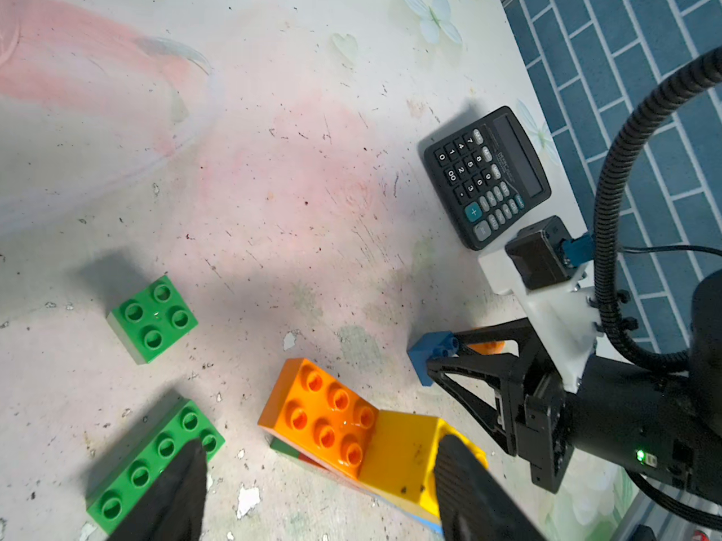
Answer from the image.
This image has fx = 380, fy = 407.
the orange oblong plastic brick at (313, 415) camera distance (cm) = 17
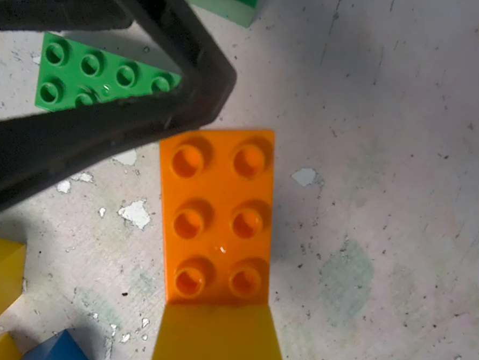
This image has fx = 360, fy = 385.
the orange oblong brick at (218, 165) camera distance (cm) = 10
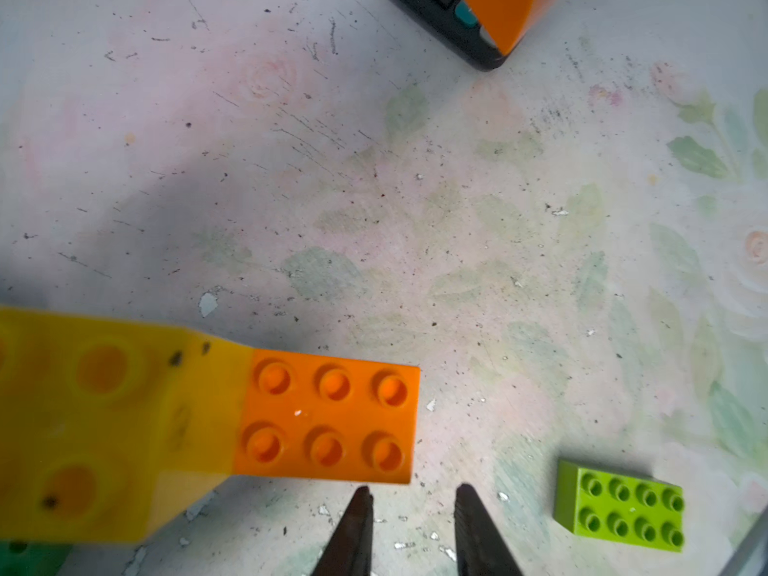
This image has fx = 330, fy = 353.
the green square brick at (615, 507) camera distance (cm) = 17
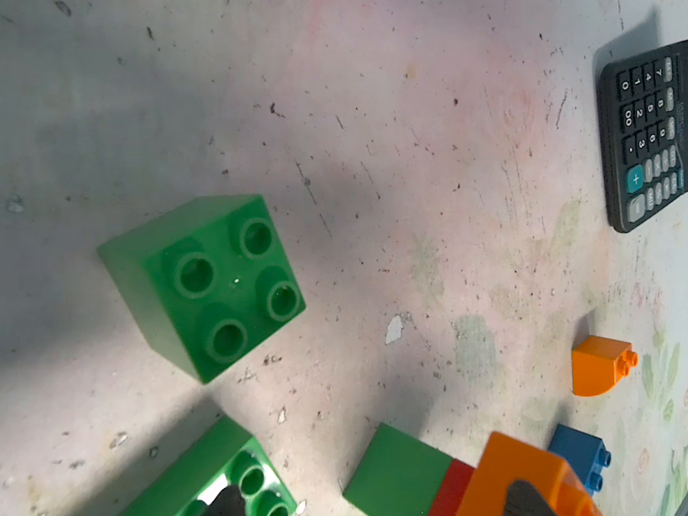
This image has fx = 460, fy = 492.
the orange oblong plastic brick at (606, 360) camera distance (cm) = 30
